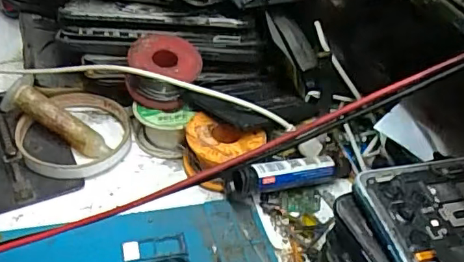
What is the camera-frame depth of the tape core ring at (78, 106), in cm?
37.5
